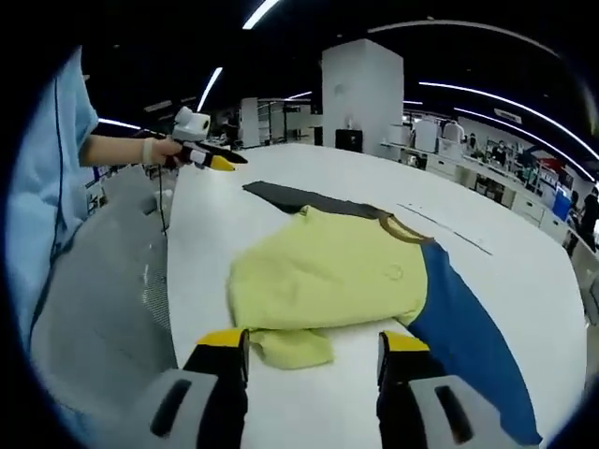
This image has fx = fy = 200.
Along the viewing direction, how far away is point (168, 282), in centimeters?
25.4 cm

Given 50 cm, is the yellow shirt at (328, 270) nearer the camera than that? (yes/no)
yes

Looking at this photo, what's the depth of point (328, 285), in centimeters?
25.7 cm

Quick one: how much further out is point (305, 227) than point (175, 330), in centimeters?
19.9 cm

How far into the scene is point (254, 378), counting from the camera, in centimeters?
15.3 cm

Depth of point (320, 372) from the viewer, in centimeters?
16.2 cm

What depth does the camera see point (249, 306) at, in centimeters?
20.1 cm

